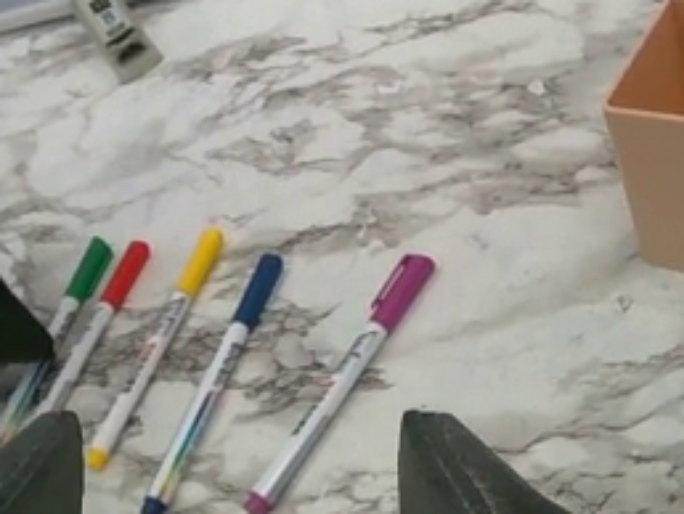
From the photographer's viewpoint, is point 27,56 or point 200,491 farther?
point 27,56

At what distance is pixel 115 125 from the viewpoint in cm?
66.7

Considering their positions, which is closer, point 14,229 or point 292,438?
point 292,438

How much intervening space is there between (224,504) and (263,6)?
373 mm

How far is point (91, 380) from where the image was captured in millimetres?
519

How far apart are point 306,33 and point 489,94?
0.153m

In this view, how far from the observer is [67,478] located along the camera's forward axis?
0.132 m

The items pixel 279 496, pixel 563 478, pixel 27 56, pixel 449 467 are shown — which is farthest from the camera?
pixel 27 56

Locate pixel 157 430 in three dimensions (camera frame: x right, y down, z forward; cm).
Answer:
(-8.6, 8.1, 48.1)

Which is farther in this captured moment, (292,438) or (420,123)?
(420,123)

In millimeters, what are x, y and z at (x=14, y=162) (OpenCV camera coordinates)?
(-217, -62, 683)

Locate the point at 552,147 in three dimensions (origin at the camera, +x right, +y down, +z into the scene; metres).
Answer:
(0.100, -0.052, 0.509)

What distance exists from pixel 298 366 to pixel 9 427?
0.158 metres

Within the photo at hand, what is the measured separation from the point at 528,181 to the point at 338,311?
0.357 ft

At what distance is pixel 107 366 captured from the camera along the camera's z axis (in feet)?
1.709

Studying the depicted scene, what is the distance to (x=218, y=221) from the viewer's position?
56.4 cm

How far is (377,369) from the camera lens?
1.499ft

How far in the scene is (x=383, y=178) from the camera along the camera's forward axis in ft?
1.766

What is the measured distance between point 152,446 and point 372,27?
292mm

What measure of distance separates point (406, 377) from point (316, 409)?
0.041 meters

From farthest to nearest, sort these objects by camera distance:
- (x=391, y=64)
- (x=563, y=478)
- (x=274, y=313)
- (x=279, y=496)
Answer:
(x=391, y=64) → (x=274, y=313) → (x=279, y=496) → (x=563, y=478)

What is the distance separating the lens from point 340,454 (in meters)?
0.435

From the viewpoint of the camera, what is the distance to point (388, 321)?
46.4cm
